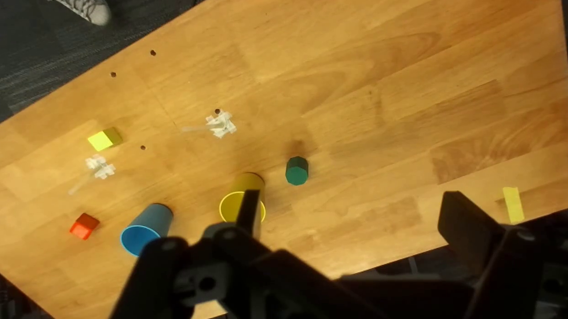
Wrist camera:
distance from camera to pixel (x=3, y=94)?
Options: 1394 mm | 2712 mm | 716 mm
1394 mm
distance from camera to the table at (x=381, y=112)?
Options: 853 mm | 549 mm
549 mm
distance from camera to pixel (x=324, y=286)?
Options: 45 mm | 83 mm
83 mm
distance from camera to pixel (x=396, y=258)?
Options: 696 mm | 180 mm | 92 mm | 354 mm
696 mm
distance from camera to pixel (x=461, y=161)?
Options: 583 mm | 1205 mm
583 mm
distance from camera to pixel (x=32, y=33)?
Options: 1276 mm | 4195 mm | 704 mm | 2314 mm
1276 mm
